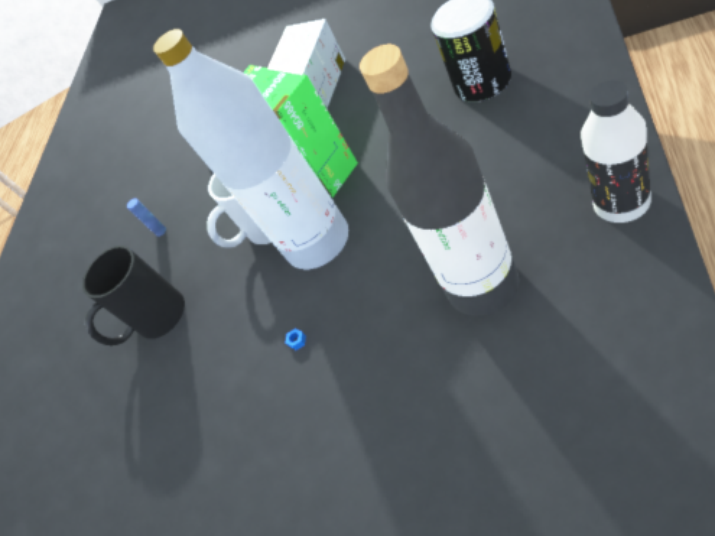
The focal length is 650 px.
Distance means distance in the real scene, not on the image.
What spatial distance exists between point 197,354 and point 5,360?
34.2cm

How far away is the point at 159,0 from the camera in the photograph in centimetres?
136.6

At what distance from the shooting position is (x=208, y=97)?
0.585 meters

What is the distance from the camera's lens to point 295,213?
700mm

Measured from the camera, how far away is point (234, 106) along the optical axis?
595 millimetres

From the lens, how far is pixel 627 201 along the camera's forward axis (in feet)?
2.052

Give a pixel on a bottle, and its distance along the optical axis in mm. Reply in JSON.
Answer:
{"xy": [252, 153], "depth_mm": 627}

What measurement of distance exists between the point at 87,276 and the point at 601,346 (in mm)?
579

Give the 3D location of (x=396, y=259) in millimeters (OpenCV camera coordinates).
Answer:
(44, -10, 735)

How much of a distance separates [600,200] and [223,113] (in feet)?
1.220

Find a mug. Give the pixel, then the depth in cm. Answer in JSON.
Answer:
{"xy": [132, 298], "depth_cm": 75.2}

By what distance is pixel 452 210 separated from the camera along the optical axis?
52.4 centimetres

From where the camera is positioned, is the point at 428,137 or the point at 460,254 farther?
the point at 460,254

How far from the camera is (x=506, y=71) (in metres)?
0.801

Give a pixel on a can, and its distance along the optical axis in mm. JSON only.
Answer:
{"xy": [471, 46], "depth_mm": 750}

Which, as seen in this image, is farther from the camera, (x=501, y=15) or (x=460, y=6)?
(x=501, y=15)

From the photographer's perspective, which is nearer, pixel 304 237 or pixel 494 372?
pixel 494 372

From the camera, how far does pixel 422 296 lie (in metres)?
0.694

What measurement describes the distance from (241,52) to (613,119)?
740mm

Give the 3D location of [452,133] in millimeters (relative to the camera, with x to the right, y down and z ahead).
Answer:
(75, -106, 511)
